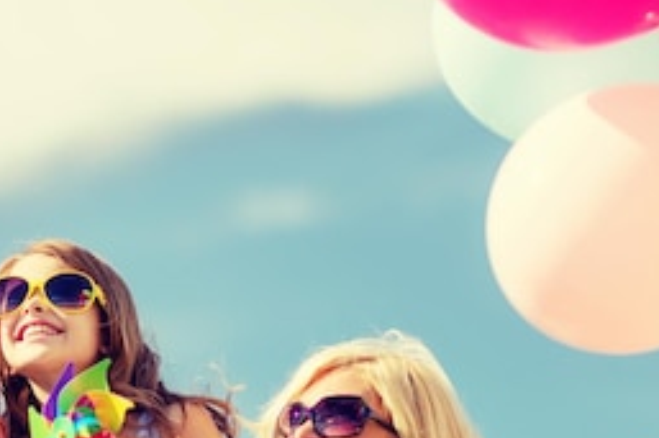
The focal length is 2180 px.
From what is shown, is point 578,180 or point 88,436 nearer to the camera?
point 578,180

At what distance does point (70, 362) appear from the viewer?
574 centimetres

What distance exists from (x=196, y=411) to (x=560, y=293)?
1606 mm

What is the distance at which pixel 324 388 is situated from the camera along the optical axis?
5.52 meters

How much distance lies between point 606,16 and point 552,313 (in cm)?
64

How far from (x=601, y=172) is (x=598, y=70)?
1.67 feet

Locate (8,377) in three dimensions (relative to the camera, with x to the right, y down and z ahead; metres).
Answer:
(-0.87, 0.43, 5.89)

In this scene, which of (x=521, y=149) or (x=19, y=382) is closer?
(x=521, y=149)

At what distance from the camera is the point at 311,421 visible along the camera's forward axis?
545 centimetres

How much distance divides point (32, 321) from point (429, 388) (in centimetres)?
108

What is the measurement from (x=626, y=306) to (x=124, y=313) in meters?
1.91

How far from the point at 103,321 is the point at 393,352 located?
2.72ft

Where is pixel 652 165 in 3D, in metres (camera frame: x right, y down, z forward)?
(0.64, -0.11, 4.36)

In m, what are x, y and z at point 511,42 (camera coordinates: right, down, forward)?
(0.37, -0.36, 4.45)

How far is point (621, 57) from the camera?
15.8 ft

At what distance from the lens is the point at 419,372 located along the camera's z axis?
18.3ft

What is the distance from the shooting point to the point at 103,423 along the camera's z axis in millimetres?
5528

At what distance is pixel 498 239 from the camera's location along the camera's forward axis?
4.62 metres

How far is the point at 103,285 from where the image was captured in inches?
233

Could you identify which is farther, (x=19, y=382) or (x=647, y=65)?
(x=19, y=382)

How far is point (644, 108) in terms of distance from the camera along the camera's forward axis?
4455 mm
